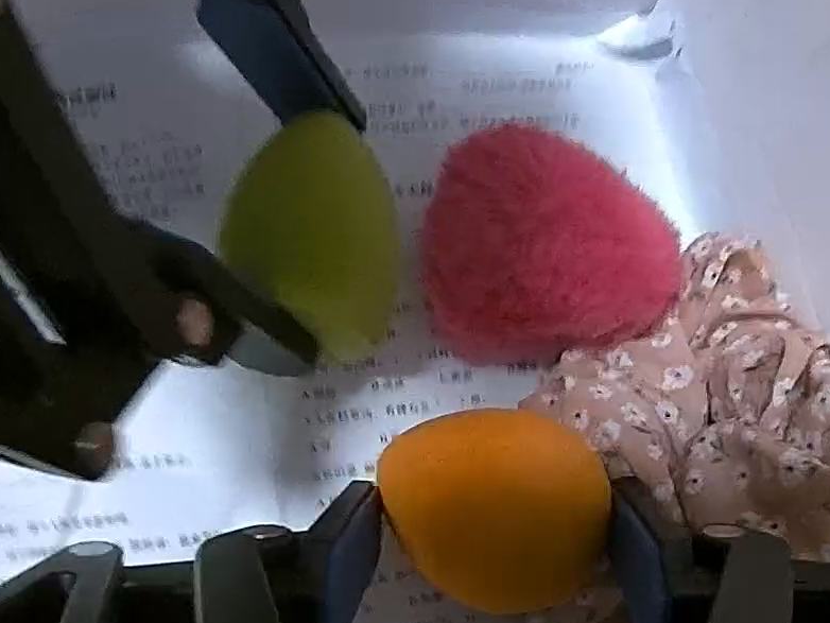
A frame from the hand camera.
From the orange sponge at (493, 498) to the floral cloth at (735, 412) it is 6 cm.
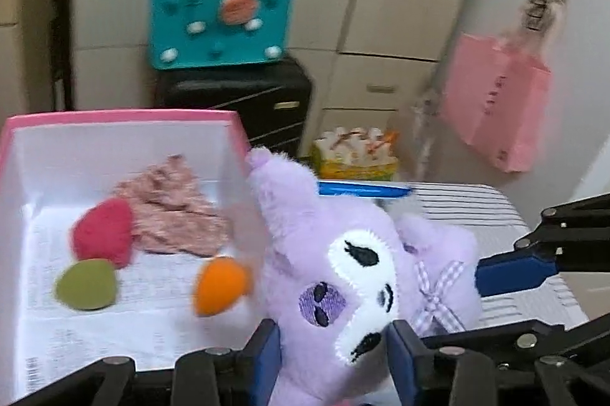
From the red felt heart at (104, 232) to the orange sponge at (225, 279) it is 11 cm.
